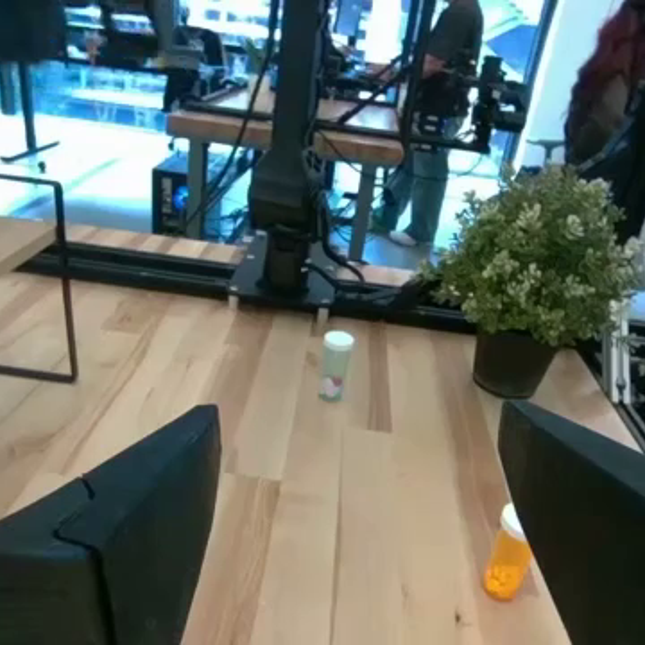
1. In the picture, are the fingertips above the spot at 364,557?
yes
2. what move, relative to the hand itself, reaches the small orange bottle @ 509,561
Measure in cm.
11.5 right; 20.4 down; 19.2 forward
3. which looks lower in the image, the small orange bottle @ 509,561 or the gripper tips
the small orange bottle @ 509,561
